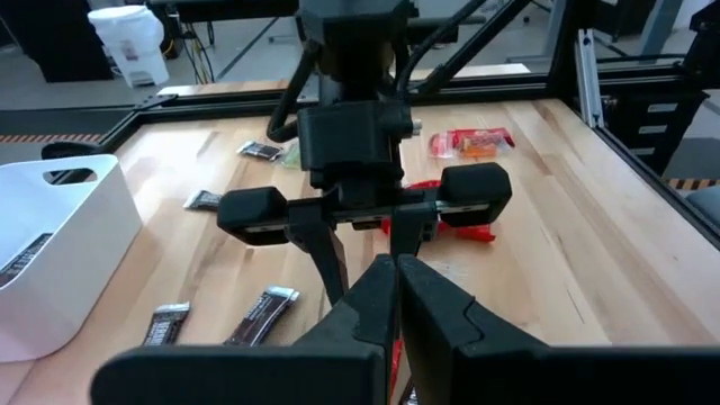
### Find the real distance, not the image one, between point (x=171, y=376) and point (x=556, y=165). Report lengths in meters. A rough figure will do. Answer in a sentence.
A straight line from point (x=171, y=376) to point (x=556, y=165) would be 0.50 m long.

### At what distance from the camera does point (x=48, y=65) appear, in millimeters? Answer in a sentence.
The camera sees point (x=48, y=65) at a depth of 3499 mm.

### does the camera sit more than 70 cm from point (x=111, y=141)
nope

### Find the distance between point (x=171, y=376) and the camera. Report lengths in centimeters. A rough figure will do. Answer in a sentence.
Measured from the camera, point (x=171, y=376) is 4 cm away.

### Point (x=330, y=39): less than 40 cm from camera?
yep

